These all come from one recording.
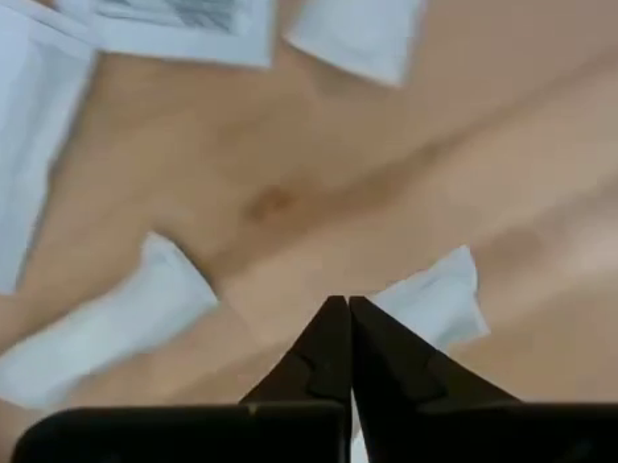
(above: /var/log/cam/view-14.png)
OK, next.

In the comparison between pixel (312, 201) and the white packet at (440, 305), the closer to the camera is pixel (312, 201).
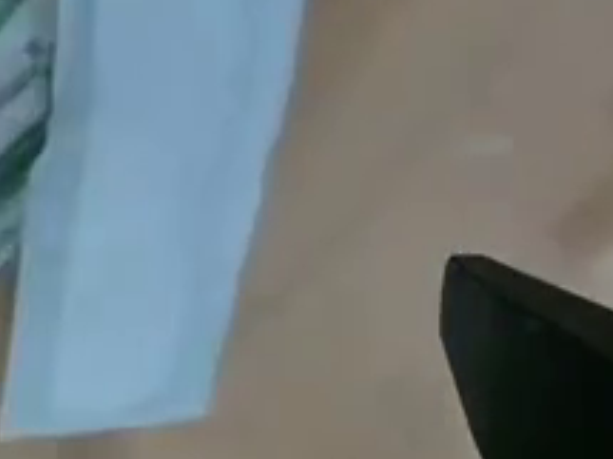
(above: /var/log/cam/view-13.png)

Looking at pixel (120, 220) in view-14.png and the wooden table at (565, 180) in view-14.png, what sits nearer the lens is pixel (120, 220) in view-14.png.
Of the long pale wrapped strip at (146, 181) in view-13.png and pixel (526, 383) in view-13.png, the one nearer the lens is pixel (526, 383) in view-13.png.
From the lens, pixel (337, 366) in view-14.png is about 7 cm away.
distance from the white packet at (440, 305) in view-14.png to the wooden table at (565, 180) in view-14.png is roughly 7 cm
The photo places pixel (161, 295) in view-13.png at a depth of 13 cm.
